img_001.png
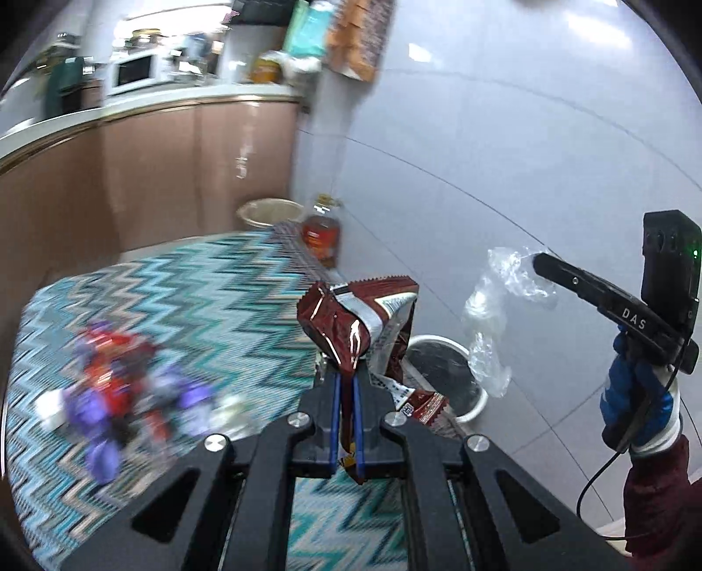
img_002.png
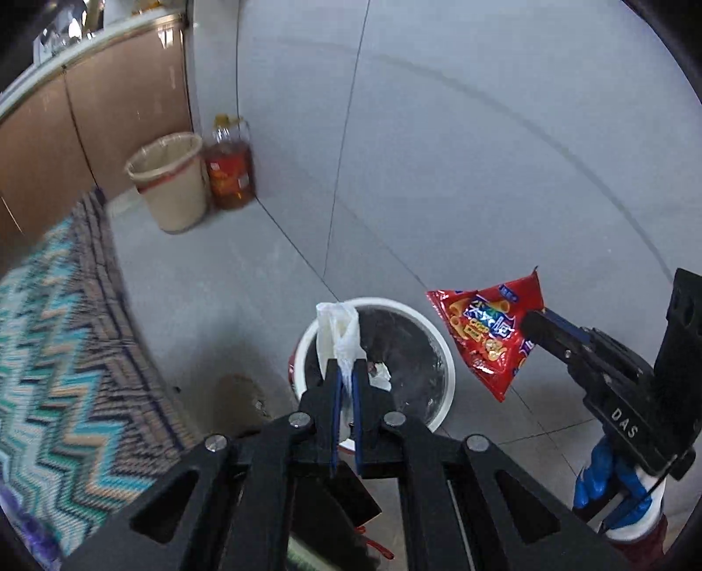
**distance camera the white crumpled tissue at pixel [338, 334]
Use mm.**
122

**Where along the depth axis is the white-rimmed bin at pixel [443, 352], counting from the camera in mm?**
419

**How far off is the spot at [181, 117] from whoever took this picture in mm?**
725

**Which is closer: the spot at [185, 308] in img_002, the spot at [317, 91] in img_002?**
spot at [317, 91] in img_002

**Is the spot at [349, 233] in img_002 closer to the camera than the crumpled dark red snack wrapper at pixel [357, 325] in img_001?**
no

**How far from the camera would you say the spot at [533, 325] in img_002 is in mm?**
138

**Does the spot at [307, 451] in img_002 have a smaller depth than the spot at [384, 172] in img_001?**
yes

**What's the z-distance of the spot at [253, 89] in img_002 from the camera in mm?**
571

